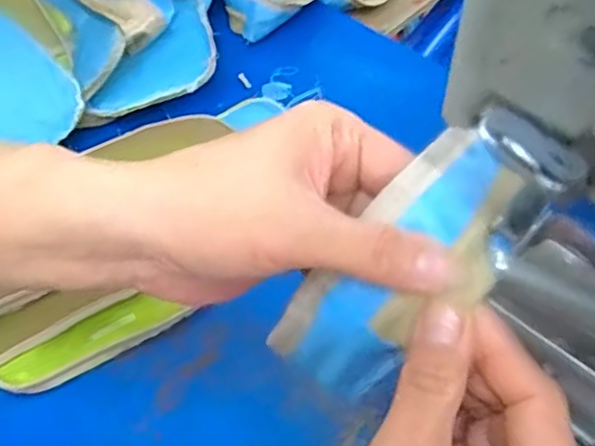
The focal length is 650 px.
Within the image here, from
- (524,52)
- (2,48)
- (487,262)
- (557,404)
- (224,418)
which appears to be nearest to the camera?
(524,52)

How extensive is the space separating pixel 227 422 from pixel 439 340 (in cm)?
28.2

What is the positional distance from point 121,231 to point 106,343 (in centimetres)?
29.8

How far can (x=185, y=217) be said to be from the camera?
22.4 cm

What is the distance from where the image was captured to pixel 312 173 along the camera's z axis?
0.808 feet

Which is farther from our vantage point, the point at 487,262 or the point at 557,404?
the point at 487,262

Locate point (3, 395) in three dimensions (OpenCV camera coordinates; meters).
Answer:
(-0.222, 0.131, 0.491)

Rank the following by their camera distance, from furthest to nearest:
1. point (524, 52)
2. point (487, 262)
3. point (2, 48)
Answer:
point (2, 48) → point (487, 262) → point (524, 52)

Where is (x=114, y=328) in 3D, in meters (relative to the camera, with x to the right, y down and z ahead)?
(-0.144, 0.083, 0.509)

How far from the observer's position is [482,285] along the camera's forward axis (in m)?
0.240

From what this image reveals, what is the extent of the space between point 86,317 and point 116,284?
0.273 meters

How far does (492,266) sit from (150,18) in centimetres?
49.0

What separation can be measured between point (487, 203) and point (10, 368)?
39.4 centimetres

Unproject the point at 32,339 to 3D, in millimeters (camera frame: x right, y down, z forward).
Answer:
(-206, 91, 503)

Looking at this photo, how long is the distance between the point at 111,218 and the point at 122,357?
0.991ft

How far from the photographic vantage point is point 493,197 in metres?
0.264

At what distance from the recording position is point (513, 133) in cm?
18.8

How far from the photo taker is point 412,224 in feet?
0.804

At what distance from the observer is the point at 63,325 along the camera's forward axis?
20.03 inches

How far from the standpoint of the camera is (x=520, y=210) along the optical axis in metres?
0.252

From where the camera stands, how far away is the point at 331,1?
760 millimetres

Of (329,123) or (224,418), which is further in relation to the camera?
(224,418)
